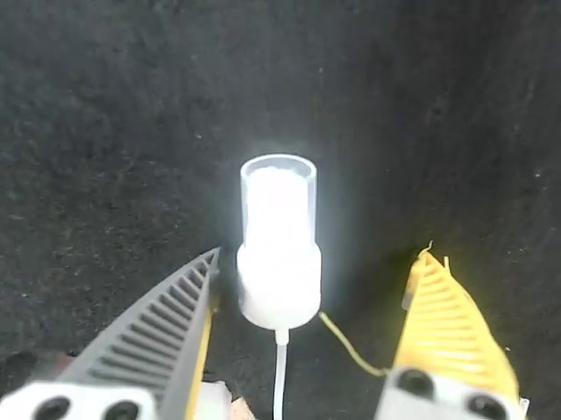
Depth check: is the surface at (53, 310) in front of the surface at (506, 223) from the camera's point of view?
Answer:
No
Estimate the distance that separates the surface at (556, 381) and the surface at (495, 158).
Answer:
10.6 centimetres
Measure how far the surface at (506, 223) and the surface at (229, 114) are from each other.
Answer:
8.5 centimetres
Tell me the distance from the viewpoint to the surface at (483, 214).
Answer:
11.5 centimetres
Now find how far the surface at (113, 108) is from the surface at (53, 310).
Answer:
8.2 centimetres
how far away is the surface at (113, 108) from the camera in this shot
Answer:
10.2 centimetres
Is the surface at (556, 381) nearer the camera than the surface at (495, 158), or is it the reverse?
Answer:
The surface at (495, 158)
